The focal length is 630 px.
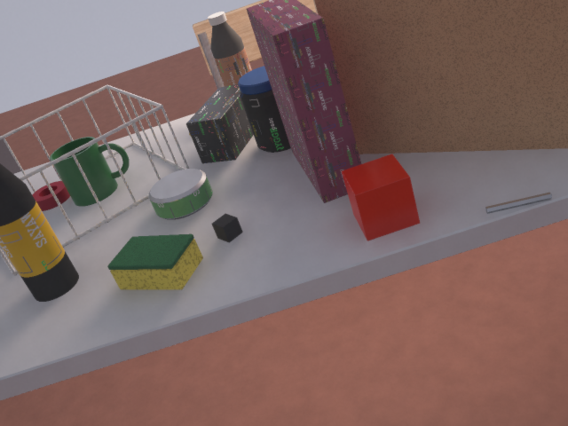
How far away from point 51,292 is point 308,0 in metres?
1.477

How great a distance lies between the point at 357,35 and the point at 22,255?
0.478 m

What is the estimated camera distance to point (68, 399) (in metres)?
1.974

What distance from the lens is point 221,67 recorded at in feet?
3.622

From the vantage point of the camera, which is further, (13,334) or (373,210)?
(13,334)

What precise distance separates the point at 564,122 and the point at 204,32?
145.3 cm

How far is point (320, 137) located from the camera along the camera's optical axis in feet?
2.428

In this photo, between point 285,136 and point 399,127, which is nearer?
point 399,127

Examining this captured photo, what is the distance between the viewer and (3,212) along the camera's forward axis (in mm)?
715

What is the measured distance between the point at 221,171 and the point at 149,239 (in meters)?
0.221

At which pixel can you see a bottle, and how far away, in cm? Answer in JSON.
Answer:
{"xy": [227, 51], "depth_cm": 108.2}

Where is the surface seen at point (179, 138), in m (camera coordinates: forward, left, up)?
(1.108, 0.183, 0.130)

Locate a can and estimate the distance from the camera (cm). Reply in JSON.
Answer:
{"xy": [180, 193], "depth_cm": 84.3}

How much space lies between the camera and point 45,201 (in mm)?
1008

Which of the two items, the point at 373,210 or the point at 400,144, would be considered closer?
the point at 373,210

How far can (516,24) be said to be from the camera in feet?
2.205

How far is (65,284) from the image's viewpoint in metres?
0.781

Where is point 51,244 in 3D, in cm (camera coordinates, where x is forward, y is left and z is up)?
(76.3, 28.1, -3.8)

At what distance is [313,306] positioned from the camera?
2.005 m

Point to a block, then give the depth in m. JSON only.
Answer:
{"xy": [381, 197], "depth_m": 0.665}
